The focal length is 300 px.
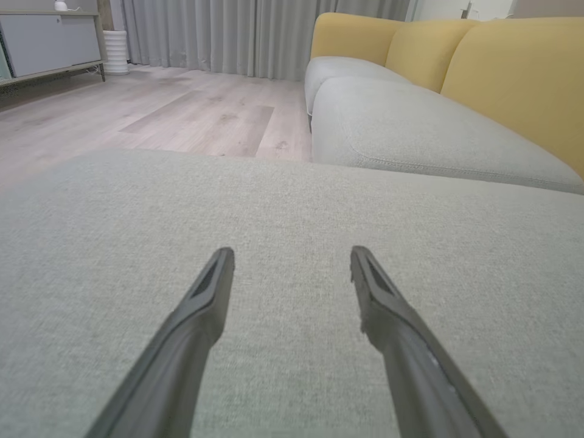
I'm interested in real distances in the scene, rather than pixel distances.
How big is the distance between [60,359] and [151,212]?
0.145 meters

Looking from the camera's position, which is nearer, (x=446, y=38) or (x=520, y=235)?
(x=520, y=235)

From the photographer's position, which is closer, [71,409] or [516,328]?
[71,409]

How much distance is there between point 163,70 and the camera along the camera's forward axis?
3.229 m

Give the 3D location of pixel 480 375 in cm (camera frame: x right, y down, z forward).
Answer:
(11.1, 9.2, 16.7)

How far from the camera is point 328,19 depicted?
8.025ft

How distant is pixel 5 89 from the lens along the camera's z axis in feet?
6.292

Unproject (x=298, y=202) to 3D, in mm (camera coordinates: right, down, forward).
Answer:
(7, -16, 309)

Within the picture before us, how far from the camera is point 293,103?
2.435 metres

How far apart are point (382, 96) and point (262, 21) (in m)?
2.799

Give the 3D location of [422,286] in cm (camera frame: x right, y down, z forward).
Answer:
(9.8, 5.0, 22.0)

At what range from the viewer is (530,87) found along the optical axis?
894mm

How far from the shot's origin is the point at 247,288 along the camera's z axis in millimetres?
205

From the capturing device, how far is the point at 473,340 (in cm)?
18.5

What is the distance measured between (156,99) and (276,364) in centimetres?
237.9

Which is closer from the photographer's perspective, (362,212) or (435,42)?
(362,212)

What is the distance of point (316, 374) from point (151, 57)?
159.87 inches

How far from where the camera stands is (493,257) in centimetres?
25.6

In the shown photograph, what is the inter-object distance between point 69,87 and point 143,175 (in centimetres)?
258.9

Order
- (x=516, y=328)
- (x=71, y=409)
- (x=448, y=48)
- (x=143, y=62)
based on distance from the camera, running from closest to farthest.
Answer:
(x=71, y=409), (x=516, y=328), (x=448, y=48), (x=143, y=62)

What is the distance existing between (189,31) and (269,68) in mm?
929

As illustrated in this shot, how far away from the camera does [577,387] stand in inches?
6.47

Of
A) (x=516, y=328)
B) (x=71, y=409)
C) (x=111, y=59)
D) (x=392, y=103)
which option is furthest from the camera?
(x=111, y=59)
